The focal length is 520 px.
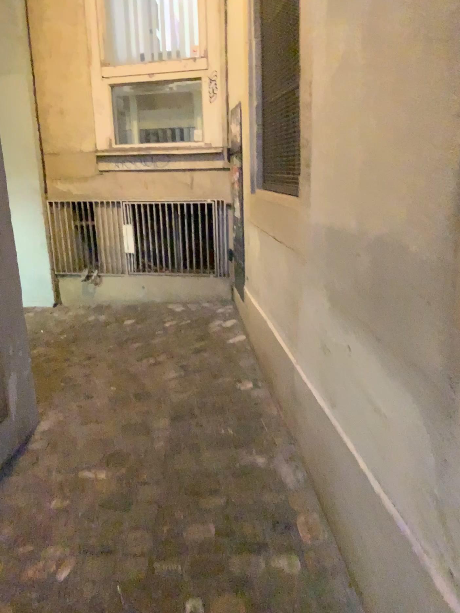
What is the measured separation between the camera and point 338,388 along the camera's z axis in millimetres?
1527

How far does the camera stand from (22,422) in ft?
7.10

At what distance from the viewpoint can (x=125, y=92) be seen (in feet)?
13.8

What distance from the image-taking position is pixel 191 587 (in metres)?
1.49

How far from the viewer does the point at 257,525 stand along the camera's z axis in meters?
1.70

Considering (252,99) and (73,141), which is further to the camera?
(73,141)

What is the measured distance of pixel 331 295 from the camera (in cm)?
155

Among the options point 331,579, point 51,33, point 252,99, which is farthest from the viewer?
point 51,33

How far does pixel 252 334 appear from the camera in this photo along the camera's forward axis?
2.85m

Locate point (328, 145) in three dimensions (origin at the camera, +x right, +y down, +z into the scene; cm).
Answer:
(28, -46, 147)

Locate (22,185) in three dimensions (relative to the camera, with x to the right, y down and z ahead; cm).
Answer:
(-175, -102, 436)

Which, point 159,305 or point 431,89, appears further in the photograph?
point 159,305

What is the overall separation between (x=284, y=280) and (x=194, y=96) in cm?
246

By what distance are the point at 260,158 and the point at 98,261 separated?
2167mm

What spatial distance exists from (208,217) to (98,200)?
939 mm

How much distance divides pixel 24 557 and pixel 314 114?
63.6 inches

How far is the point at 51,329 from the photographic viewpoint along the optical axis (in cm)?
374

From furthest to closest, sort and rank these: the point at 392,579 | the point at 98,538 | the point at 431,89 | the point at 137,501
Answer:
the point at 137,501 > the point at 98,538 > the point at 392,579 > the point at 431,89

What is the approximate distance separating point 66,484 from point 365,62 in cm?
169

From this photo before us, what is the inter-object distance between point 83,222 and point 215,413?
2.56m

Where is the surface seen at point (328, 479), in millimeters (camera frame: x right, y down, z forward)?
(312, 546, 1652)

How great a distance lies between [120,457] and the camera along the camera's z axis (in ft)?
6.83

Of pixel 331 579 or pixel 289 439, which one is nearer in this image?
pixel 331 579
